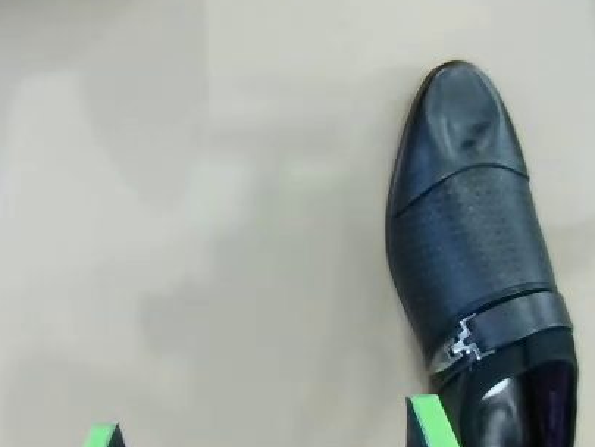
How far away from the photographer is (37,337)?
0.32 meters

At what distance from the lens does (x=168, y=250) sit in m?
0.32

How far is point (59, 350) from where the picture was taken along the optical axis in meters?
0.32

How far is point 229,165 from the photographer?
1.052ft

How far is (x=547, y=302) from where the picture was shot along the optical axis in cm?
26.3

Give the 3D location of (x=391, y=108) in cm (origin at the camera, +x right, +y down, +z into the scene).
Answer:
(5.9, -7.3, 32.7)

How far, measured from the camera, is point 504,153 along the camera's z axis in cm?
29.6

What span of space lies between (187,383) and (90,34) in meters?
0.23

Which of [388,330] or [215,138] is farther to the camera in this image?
[388,330]

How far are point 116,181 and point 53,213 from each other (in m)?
0.05

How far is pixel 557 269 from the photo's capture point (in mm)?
349

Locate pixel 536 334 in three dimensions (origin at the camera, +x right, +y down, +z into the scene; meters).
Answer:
(0.126, 0.055, 0.255)

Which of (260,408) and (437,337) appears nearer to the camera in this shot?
(437,337)

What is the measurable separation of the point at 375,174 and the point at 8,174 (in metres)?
0.23

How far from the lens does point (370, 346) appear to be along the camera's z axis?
34.0 centimetres

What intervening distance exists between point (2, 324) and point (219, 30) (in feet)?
0.78

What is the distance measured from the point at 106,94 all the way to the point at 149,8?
6.1 cm

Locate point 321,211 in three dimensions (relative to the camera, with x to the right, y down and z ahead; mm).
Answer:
(15, -8, 329)

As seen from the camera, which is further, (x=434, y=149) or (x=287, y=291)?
(x=287, y=291)

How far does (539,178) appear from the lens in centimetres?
34.2

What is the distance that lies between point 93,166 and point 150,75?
6.6cm
